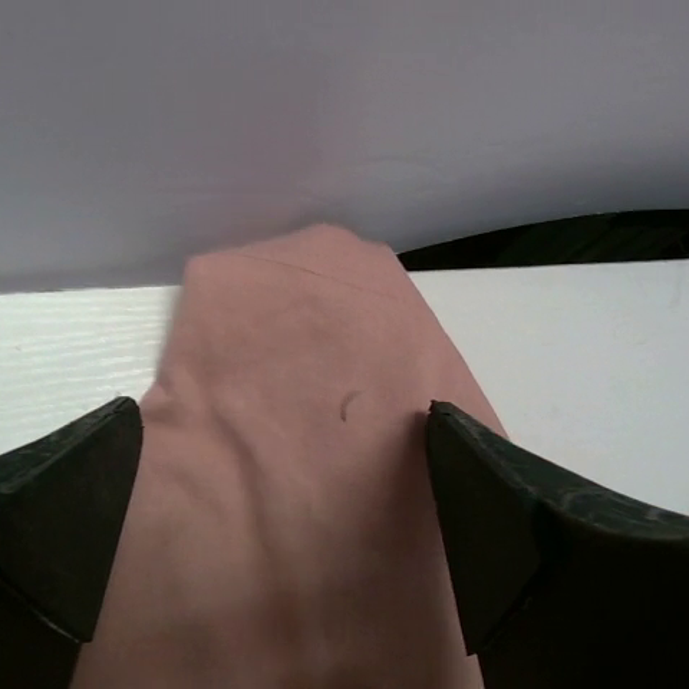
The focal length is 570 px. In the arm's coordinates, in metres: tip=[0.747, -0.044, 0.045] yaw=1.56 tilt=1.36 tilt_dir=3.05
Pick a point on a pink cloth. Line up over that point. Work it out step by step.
Pink cloth: at (280, 563)
Going straight down, the gripper lands at: (276, 418)
Offset right in the picture ≈ 0.003 m
Offset up in the picture ≈ -0.037 m
Picture right, in the arm's axes = (cos(yaw), sin(yaw)) = (cos(1.56), sin(1.56)) = (0.011, 1.000)
Picture up, in the arm's axes = (-sin(yaw), cos(yaw)) = (-1.000, 0.011)
Move = offset right × picture right + offset up × picture up = 0.003 × (0.011, 1.000) + (-0.037) × (-1.000, 0.011) = (0.037, 0.003) m
Target = tip + move = (0.747, -0.044) + (0.037, 0.003) = (0.784, -0.041) m
Distance to move = √(0.037² + 0.003²) = 0.037 m
Lined up to begin with (within 0.02 m)? 0.037 ≥ 0.02, so no
